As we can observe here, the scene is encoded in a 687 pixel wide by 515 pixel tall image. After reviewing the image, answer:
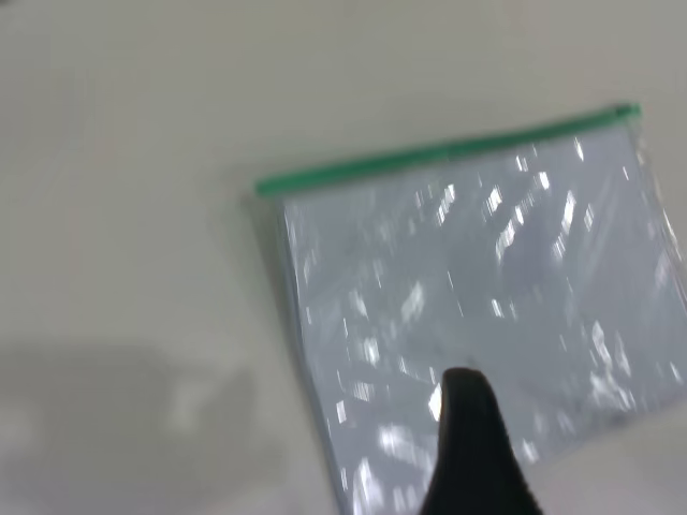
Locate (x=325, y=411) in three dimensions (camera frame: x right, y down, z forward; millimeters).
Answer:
(-14, 83, 373)

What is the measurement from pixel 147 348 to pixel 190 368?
2.5cm

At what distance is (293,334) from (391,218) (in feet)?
0.306

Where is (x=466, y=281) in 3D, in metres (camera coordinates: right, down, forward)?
(0.072, 0.010, 0.411)

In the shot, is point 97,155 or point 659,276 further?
point 659,276

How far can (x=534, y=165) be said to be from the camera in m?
0.445

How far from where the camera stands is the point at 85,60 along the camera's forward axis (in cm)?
36.5

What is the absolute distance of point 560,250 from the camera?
44.0 cm

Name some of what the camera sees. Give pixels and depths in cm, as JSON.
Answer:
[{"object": "bag", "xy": [473, 290], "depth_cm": 41.2}]

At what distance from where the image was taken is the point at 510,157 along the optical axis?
44.0 cm

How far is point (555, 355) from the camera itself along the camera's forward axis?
0.425m

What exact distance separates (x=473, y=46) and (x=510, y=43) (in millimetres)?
30

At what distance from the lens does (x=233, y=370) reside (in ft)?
1.199

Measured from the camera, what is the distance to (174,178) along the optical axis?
1.211ft

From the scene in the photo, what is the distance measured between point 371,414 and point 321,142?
0.553 ft

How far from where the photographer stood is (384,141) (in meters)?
0.424
